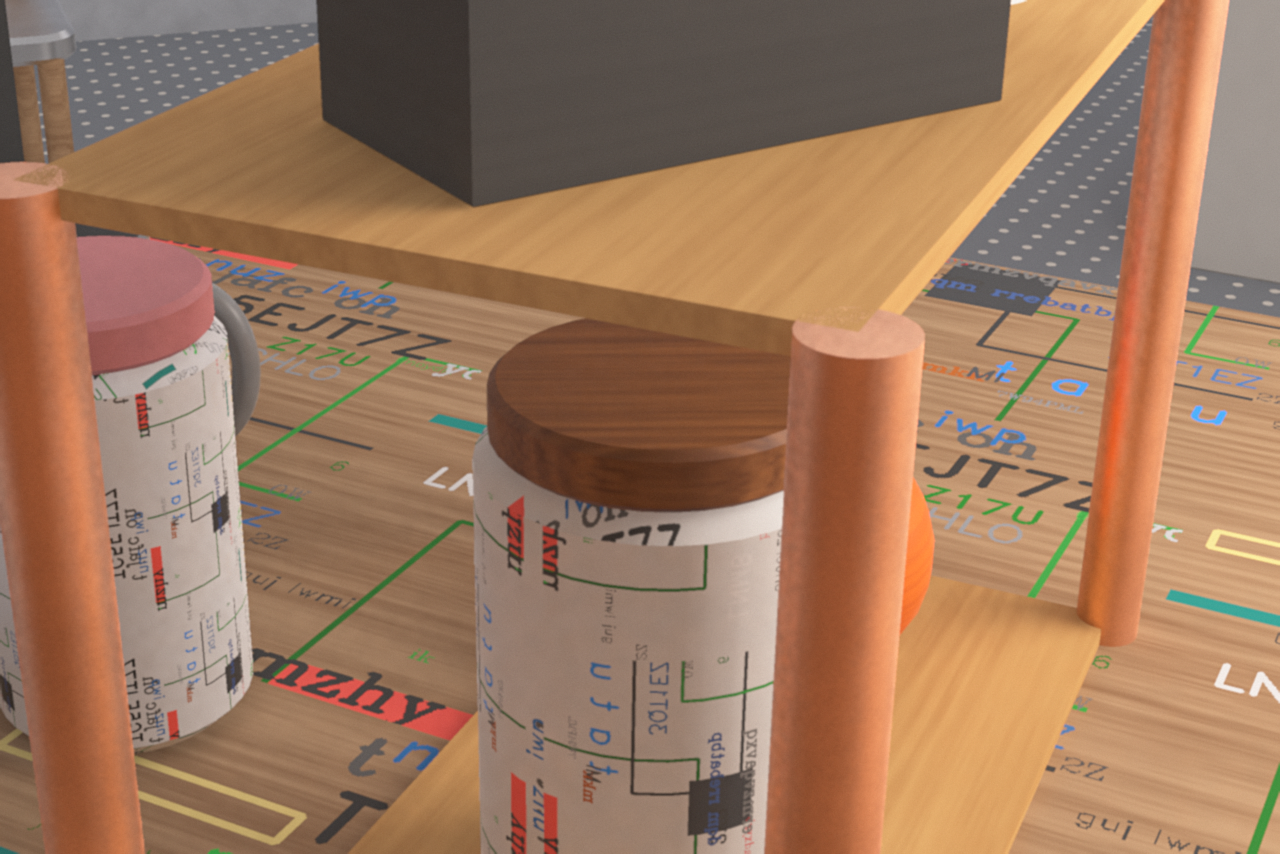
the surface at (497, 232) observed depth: 34cm
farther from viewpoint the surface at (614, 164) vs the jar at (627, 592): The jar at (627, 592)
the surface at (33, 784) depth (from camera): 57cm
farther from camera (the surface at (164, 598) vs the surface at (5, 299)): The surface at (164, 598)
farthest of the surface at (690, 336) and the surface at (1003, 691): The surface at (1003, 691)
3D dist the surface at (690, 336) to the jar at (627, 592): 13cm
